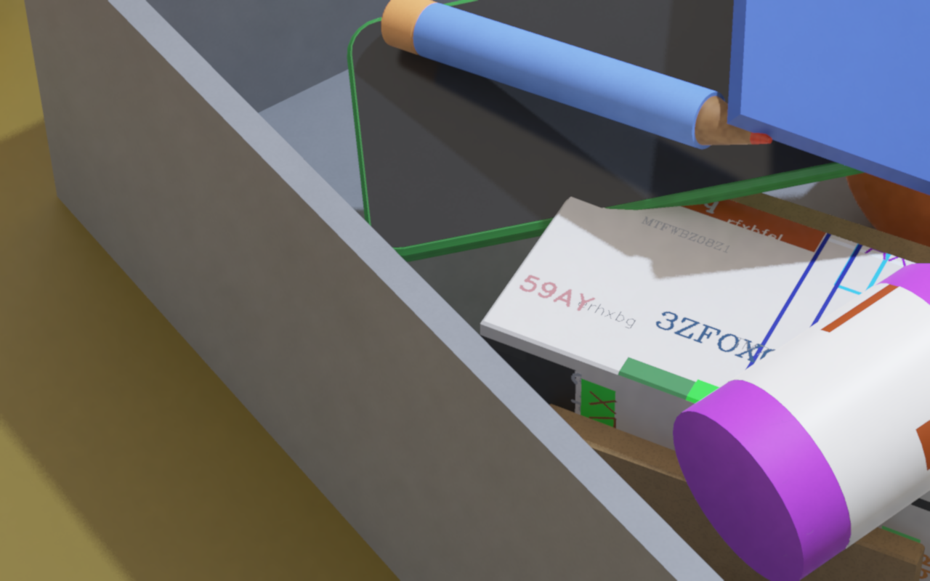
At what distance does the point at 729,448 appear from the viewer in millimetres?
668

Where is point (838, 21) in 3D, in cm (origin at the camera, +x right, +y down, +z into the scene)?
(10.2, -7.3, 75.3)

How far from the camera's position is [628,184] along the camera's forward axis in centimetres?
77.8

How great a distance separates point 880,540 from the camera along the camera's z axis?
723 millimetres

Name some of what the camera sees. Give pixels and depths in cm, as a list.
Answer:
- marker (564, 73): 76.1 cm

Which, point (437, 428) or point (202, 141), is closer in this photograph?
point (437, 428)

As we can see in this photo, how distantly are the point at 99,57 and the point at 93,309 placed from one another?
0.093 meters

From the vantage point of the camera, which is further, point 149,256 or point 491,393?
point 149,256

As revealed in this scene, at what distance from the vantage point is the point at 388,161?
0.797 m

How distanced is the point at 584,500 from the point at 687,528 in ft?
0.376

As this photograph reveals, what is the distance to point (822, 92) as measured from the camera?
74.1 cm

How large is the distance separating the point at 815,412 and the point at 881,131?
0.371 feet

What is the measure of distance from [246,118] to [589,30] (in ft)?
0.396

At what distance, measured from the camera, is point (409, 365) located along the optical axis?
0.696m

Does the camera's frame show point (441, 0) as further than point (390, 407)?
Yes

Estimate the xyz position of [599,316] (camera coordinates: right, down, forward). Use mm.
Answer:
(36, 7, 749)

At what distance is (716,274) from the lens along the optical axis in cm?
75.9

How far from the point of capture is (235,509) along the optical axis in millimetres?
790
